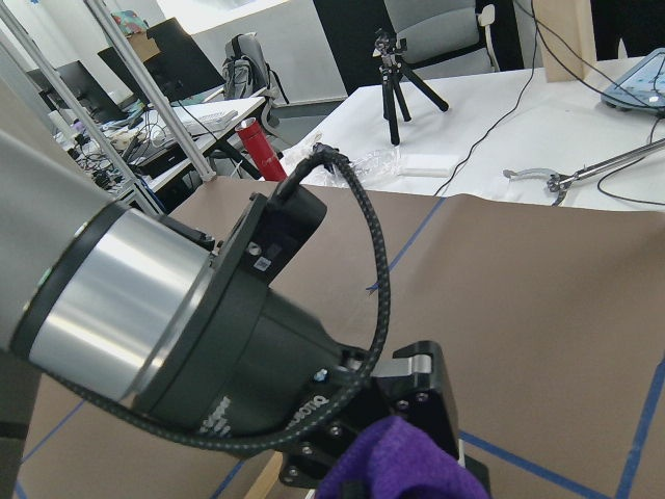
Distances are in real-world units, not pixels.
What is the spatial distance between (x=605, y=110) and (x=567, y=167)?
8.29 inches

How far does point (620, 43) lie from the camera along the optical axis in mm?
1489

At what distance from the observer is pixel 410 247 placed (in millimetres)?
821

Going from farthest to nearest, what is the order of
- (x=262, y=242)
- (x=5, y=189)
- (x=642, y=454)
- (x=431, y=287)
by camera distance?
(x=431, y=287) > (x=642, y=454) > (x=262, y=242) > (x=5, y=189)

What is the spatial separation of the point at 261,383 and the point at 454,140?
1.107 metres

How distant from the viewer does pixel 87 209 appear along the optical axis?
0.219m

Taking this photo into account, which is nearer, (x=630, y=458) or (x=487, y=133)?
(x=630, y=458)

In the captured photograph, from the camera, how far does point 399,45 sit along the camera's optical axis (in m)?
1.331

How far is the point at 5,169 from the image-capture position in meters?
0.208

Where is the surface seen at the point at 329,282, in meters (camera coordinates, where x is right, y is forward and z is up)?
(-0.007, 0.846, -0.060)

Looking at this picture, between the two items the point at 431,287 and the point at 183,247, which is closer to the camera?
the point at 183,247

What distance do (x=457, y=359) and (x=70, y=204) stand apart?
0.516 meters

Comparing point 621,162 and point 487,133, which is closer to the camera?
point 621,162

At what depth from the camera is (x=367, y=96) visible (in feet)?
5.546

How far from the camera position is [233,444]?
0.731ft

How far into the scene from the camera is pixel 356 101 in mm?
1691

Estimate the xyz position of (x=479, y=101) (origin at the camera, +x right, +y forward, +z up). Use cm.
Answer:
(40.2, 132.7, 40.5)

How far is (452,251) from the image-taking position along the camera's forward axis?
77.3 centimetres

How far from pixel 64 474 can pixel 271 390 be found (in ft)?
2.385

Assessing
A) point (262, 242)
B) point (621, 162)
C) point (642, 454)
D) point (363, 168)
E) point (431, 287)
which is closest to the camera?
point (262, 242)

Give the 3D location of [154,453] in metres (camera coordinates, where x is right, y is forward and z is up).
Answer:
(-0.268, 0.718, -0.308)

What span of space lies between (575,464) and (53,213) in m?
0.501

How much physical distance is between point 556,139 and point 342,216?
507 millimetres
